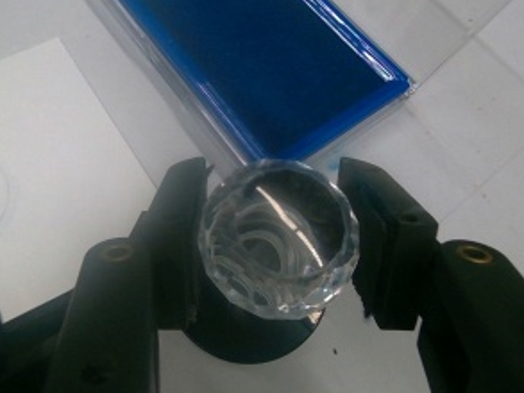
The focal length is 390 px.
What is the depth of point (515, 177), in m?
0.177
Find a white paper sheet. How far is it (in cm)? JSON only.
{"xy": [6, 183], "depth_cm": 14.6}
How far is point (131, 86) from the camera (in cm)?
17.0
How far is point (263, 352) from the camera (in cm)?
11.7
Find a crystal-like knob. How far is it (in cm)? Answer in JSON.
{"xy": [279, 234], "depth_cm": 8.8}
